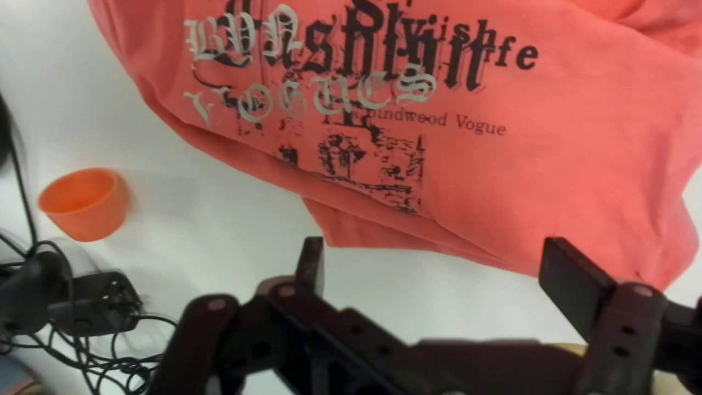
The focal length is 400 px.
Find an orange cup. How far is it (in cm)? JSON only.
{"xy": [84, 201], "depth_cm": 34.5}
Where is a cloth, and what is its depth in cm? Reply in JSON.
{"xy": [474, 128], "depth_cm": 24.0}
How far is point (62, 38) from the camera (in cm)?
29.8
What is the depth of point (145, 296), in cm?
43.2
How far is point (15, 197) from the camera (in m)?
0.381
